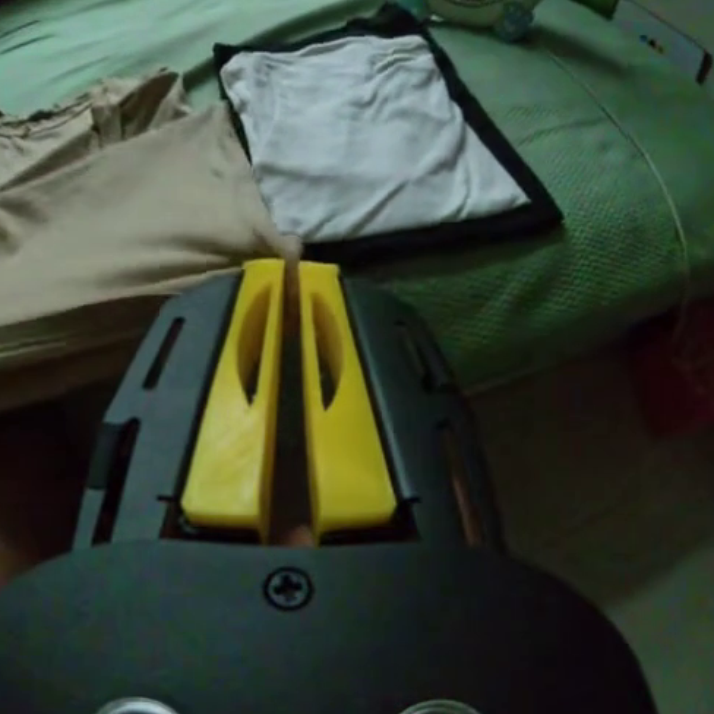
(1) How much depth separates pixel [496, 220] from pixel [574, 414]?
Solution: around 48.5 centimeters
